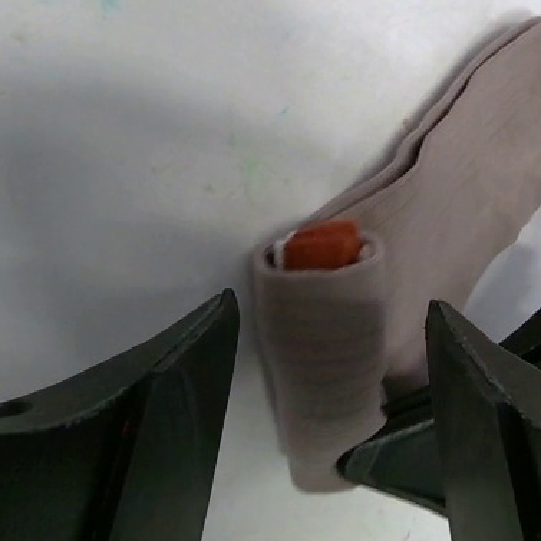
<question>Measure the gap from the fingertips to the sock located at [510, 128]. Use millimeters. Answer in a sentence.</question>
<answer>The separation between the fingertips and the sock located at [510, 128] measures 128 millimetres.</answer>
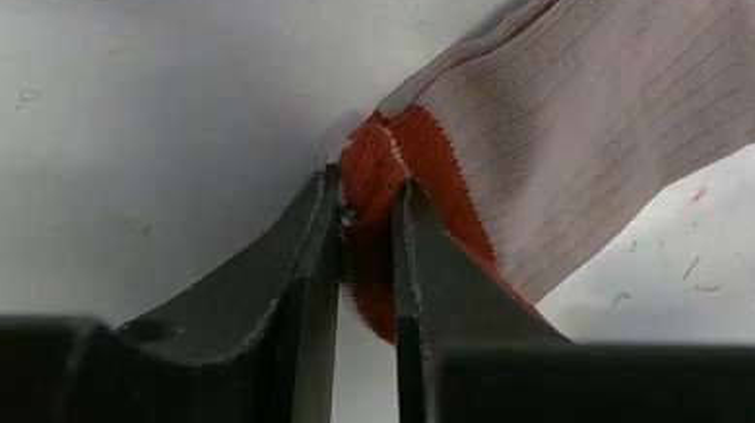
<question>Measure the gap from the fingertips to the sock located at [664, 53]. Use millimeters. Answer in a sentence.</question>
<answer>The separation between the fingertips and the sock located at [664, 53] measures 89 millimetres.</answer>
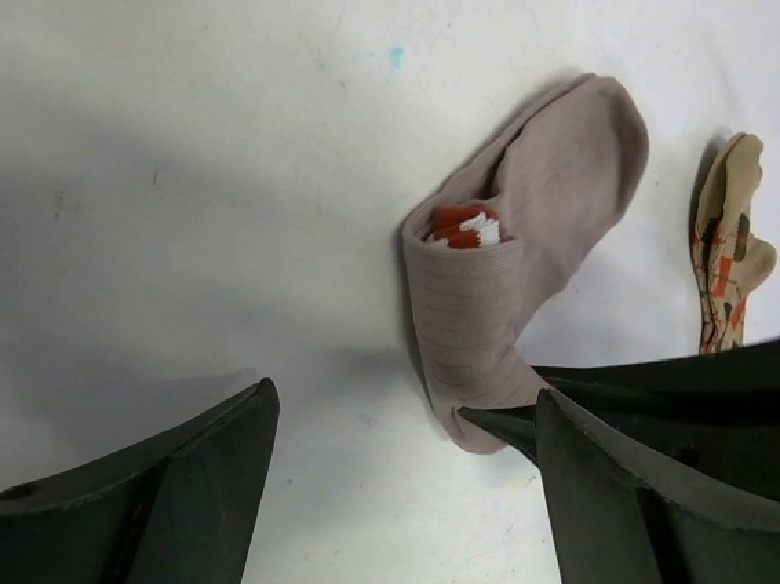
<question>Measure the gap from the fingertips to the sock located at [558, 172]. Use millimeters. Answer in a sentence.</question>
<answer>The separation between the fingertips and the sock located at [558, 172] measures 129 millimetres.</answer>
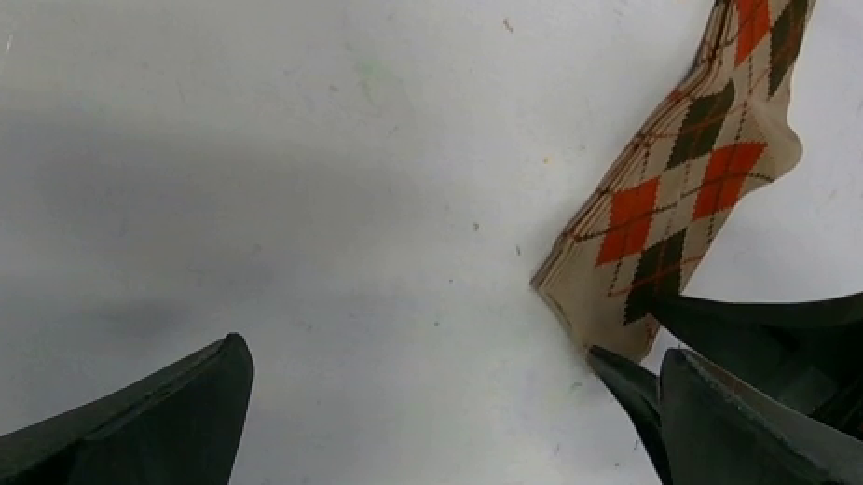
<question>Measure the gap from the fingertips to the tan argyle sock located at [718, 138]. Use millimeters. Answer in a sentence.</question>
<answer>The separation between the fingertips and the tan argyle sock located at [718, 138] measures 255 millimetres.</answer>
